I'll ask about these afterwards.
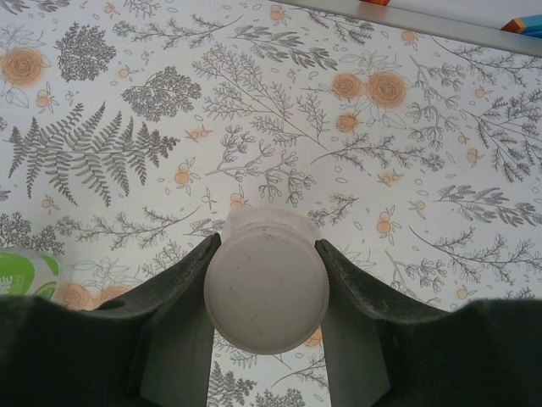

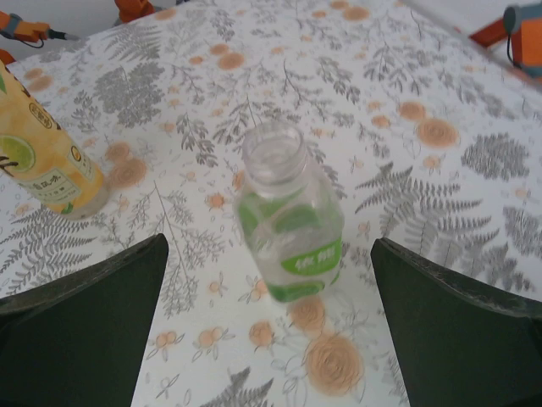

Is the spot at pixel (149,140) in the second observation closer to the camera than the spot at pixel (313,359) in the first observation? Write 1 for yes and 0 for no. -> 0
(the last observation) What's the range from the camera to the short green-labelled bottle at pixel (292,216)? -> 169 mm
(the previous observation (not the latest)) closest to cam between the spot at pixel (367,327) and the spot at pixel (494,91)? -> The spot at pixel (367,327)
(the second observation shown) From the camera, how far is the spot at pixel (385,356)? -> 237 mm
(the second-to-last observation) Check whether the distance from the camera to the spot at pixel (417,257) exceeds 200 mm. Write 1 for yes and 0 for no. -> 1
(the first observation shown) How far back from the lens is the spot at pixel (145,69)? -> 328 mm
